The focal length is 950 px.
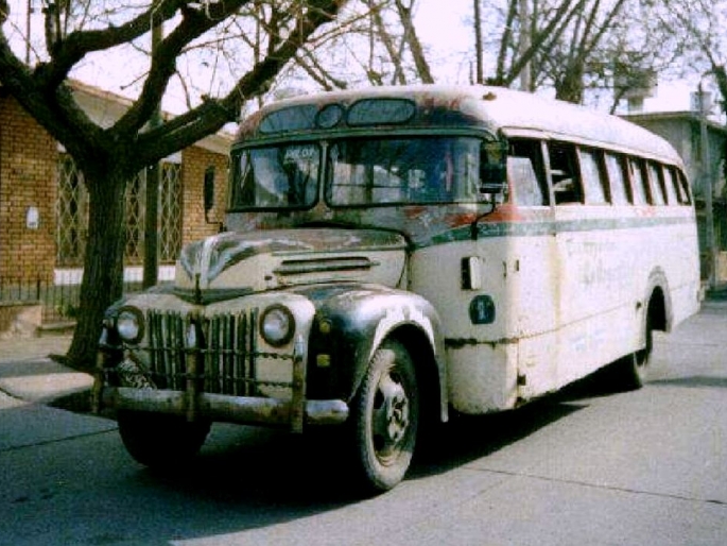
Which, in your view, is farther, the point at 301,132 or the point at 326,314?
the point at 301,132

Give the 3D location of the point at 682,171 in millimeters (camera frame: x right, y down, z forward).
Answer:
(4043, -1283, 11967)

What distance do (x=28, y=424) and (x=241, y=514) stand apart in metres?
3.36

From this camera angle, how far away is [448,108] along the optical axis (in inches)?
260

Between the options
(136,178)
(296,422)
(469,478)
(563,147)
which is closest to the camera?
(296,422)

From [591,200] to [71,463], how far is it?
15.4 ft

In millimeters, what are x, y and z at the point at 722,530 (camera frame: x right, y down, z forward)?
(1948, 1397, 5133)

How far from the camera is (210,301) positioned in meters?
5.66

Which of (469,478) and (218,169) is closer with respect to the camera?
(469,478)

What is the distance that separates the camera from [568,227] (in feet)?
24.6

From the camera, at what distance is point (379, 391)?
5.75 metres

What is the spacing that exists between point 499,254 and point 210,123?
5.36 m

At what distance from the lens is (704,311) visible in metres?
21.0

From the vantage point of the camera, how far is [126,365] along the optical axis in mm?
5908

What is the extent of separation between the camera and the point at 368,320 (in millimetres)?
5414

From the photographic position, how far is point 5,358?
1120cm

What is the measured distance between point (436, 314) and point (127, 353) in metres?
1.98

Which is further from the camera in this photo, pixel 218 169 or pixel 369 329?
pixel 218 169

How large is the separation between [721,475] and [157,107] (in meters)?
8.31

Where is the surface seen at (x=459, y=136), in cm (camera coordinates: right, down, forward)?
(66, -94, 655)

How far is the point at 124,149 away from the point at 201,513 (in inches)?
241

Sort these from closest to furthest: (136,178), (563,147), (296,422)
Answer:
(296,422)
(563,147)
(136,178)

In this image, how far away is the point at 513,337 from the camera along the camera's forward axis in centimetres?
653
